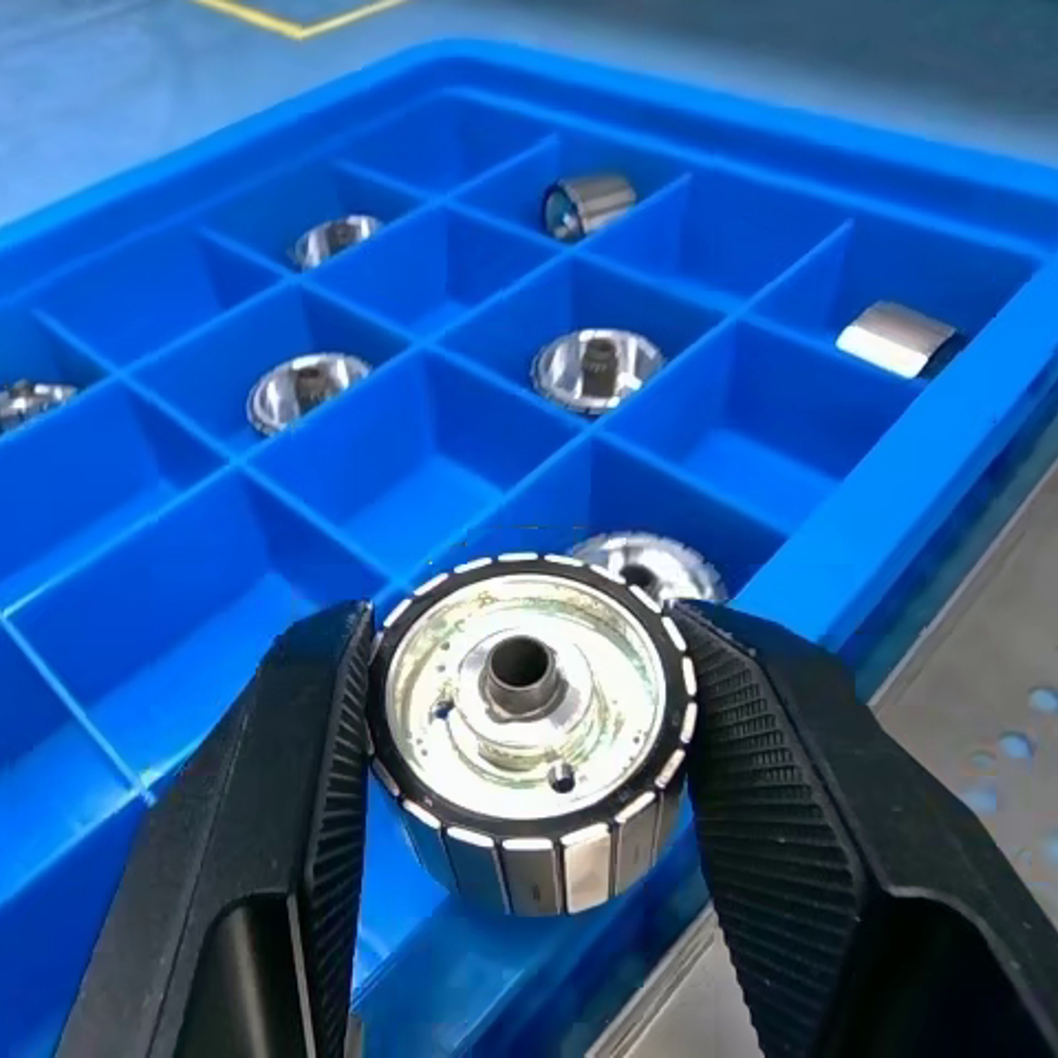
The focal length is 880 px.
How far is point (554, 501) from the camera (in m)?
0.184
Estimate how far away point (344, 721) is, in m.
0.077
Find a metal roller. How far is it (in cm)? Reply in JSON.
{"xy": [532, 682], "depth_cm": 9.2}
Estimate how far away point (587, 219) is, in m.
0.251
